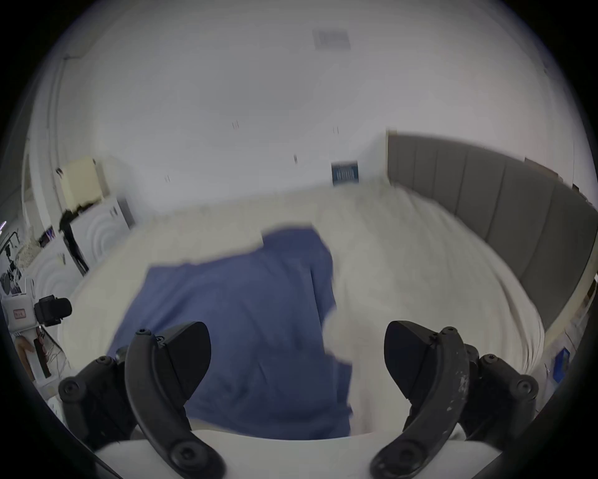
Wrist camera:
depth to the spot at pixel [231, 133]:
93.2 centimetres
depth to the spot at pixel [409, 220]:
54.3 centimetres
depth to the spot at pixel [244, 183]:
110.8 centimetres
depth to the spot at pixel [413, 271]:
36.6 centimetres
